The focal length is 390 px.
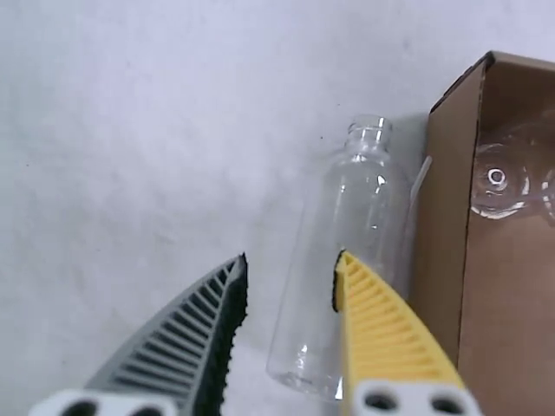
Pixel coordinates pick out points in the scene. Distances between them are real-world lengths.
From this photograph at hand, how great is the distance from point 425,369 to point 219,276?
61 millimetres

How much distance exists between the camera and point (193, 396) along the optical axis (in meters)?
0.076

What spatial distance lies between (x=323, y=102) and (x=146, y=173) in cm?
9.4

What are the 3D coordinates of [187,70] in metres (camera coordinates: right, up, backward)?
(-0.044, 0.070, -0.197)

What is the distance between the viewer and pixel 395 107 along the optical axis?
20.1cm

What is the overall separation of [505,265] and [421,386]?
0.447ft

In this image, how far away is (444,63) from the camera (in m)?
0.209

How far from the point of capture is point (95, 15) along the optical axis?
0.654 feet

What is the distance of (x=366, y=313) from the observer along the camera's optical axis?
0.103 m

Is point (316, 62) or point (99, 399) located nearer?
point (99, 399)

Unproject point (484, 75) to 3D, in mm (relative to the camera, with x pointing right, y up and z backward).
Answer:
(80, 52, -151)

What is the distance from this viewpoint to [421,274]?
17.2 cm

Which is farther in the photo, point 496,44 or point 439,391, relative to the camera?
point 496,44

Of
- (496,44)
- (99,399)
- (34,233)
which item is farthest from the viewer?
(496,44)

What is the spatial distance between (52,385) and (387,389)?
147 mm

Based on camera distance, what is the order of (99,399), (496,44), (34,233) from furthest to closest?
(496,44) > (34,233) > (99,399)

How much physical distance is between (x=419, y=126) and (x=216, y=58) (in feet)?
0.356

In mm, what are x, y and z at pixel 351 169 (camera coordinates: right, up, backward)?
(36, 20, -190)

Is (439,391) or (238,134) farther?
(238,134)

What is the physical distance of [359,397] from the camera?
0.075 m

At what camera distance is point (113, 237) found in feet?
0.577

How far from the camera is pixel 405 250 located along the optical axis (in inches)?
7.28

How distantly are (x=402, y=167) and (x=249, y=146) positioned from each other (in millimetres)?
76
